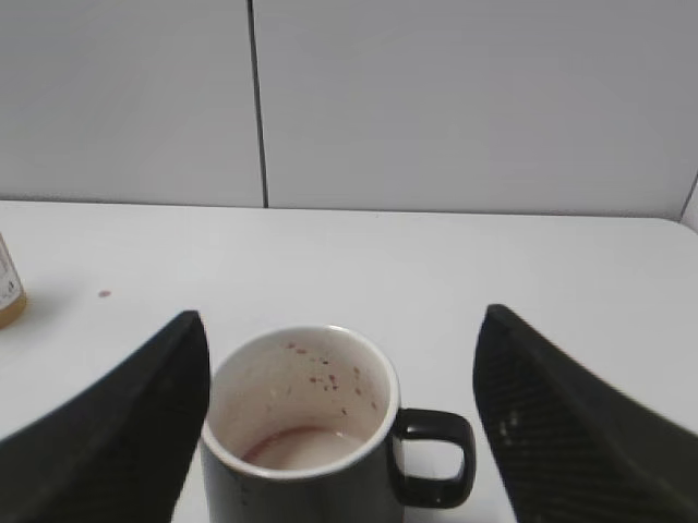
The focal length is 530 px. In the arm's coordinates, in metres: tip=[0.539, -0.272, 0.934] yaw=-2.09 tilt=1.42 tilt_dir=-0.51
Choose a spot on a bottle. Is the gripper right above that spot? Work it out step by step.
Bottle: at (13, 299)
Going straight down, the gripper lands: below the image
Error right in the image ≈ -0.227 m
Error up in the image ≈ 0.206 m
Image right, in the arm's axes = (cos(yaw), sin(yaw)) = (cos(-2.09), sin(-2.09)) = (-0.496, -0.868)
Image up, in the arm's axes = (-sin(yaw), cos(yaw)) = (0.868, -0.496)
Move = error right · image right + error up · image up = -0.227 · (-0.496, -0.868) + 0.206 · (0.868, -0.496) = (0.291, 0.095) m
Goal = tip + move = (0.539, -0.272) + (0.291, 0.095) = (0.830, -0.177) m
Length of the move = √(0.291² + 0.095²) = 0.306 m
Lined up (within 0.02 m)? 0.306 ≥ 0.02, so no
